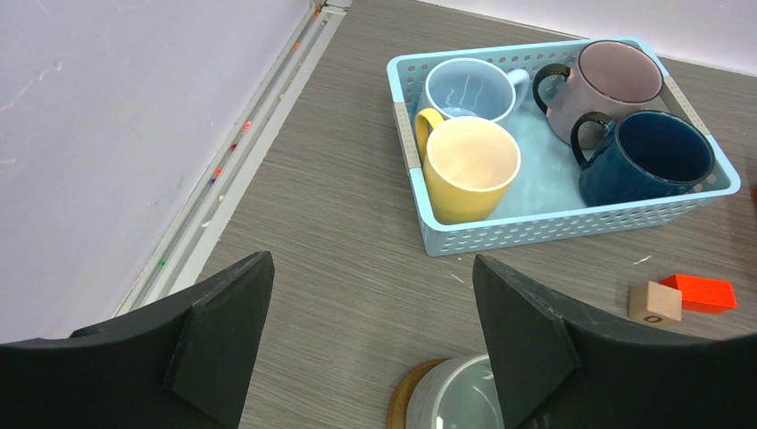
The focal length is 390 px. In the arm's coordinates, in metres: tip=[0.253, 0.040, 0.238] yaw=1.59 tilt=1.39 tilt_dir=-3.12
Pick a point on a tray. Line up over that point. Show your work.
Tray: at (404, 399)
Going straight down, the gripper lands at: (369, 360)
Gap right in the picture ≈ 0.028 m
Gap up in the picture ≈ -0.034 m
Picture right, in the arm's axes = (cos(yaw), sin(yaw)) = (cos(1.59), sin(1.59)) = (-0.019, 1.000)
Picture up, in the arm's axes = (-sin(yaw), cos(yaw)) = (-1.000, -0.019)
Move = gap right × picture right + gap up × picture up = 0.028 × (-0.019, 1.000) + (-0.034) × (-1.000, -0.019) = (0.033, 0.029) m
Target = tip + move = (0.253, 0.040) + (0.033, 0.029) = (0.286, 0.069) m
Length of the move = √(0.033² + 0.029²) = 0.044 m
Lined up before moving (within 0.02 m)? 0.044 ≥ 0.02, so no
